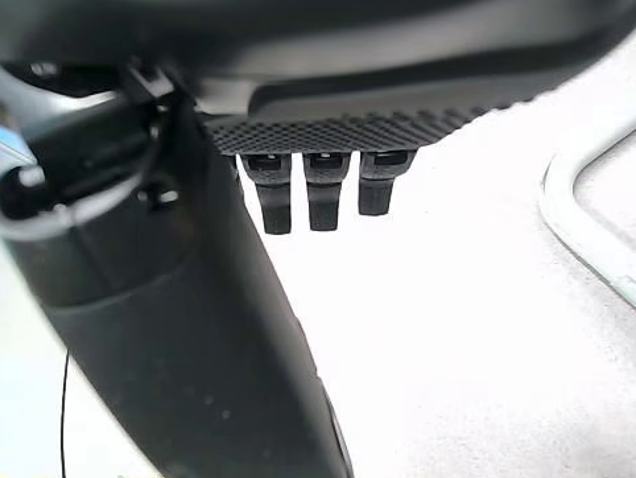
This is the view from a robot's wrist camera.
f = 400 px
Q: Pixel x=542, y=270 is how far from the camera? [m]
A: 0.626 metres.
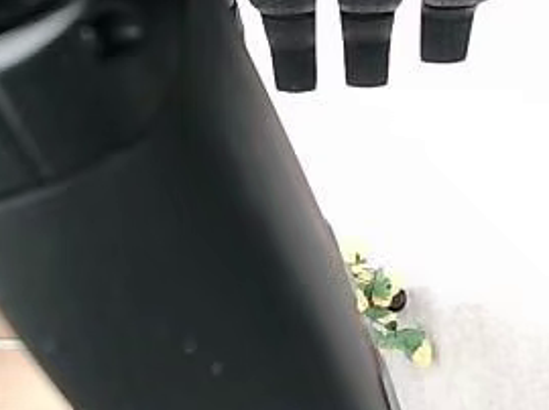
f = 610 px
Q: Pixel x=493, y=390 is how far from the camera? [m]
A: 0.702 metres.
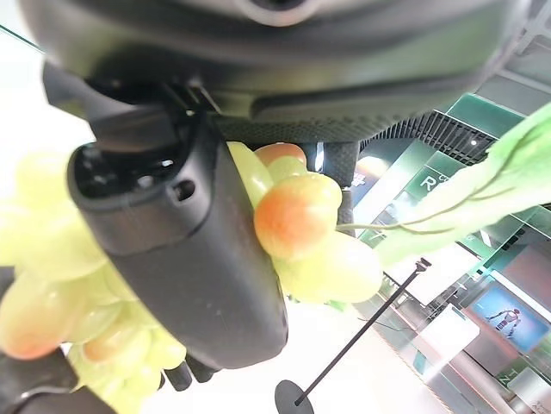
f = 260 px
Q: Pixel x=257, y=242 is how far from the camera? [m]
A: 0.071 metres.
